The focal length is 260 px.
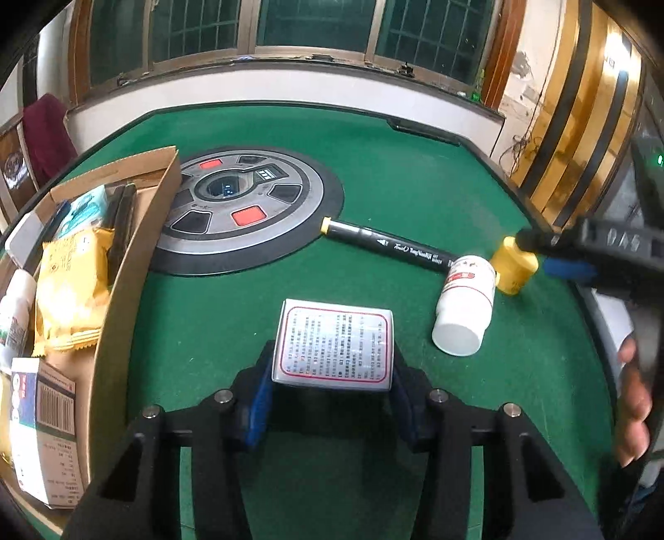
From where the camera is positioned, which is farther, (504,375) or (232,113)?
(232,113)

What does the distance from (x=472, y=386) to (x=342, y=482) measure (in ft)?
0.300

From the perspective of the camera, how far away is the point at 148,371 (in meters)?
0.105

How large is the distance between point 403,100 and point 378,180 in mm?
1060

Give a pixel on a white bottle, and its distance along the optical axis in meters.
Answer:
(465,308), 0.125 meters

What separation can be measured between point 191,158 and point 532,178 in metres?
1.590

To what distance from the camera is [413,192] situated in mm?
263

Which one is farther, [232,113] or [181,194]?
[232,113]

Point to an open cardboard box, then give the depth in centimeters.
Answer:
(125, 266), 10.7 centimeters

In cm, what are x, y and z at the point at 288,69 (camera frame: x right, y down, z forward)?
(-19.6, -96.5, 86.4)

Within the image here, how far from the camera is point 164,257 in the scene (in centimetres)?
15.6

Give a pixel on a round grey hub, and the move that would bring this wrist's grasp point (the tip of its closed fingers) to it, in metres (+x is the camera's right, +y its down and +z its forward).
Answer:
[249,208], offset (-0.069, -0.095, 0.071)

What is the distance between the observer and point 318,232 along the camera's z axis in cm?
19.3

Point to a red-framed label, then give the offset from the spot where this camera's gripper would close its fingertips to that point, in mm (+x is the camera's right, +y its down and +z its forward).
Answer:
[332,345], offset (1, -9, -33)

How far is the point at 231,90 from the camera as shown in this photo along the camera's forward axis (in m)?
0.916

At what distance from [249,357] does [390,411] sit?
0.078m

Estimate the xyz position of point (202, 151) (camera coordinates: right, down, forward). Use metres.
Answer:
(-0.171, -0.170, 0.278)

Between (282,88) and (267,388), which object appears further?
(282,88)

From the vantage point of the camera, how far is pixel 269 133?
0.337 metres

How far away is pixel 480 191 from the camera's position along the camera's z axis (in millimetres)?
311

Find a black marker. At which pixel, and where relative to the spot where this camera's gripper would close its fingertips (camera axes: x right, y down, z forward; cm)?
(386, 245), offset (4.0, -5.9, 4.8)

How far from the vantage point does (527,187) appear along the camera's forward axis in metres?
1.083
